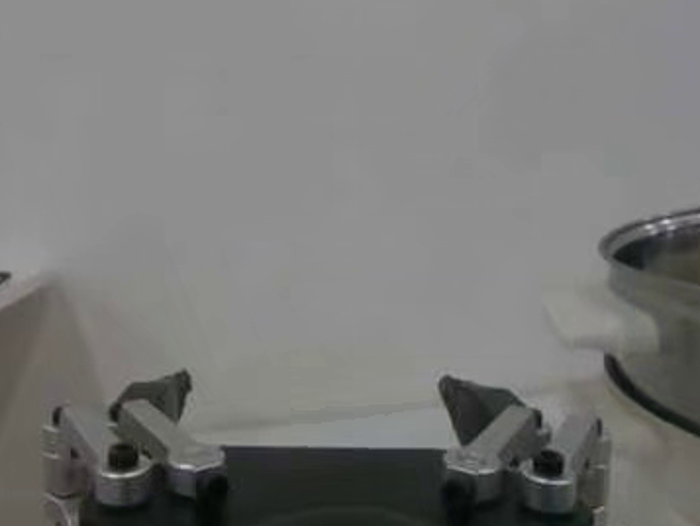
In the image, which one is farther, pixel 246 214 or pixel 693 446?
pixel 246 214

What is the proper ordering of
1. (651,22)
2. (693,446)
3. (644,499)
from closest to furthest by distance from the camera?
(693,446), (644,499), (651,22)

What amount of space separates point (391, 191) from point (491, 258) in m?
0.13

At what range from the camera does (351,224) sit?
0.69 meters

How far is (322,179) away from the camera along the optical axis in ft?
2.25

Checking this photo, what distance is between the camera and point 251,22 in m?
0.66

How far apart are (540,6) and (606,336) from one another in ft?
1.41

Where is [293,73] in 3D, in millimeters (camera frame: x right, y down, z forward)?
(-61, -199, 667)

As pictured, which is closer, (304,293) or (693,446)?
(693,446)

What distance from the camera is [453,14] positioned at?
0.66m

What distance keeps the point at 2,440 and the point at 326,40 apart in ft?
1.95

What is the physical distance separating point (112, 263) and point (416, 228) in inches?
13.30

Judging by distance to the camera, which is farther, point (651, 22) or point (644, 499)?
point (651, 22)

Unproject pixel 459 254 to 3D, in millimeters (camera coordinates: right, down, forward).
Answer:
(114, -10, 700)

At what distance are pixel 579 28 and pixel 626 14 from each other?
0.155ft

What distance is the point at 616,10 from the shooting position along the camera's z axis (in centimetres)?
65.7

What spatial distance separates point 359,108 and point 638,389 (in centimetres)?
40.5

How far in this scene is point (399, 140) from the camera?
67.9cm

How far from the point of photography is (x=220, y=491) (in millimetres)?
154

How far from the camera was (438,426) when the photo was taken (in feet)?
2.19

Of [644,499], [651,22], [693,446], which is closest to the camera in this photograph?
[693,446]

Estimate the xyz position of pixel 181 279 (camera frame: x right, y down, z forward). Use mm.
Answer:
(-189, 18, 706)

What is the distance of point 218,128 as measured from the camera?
676 mm
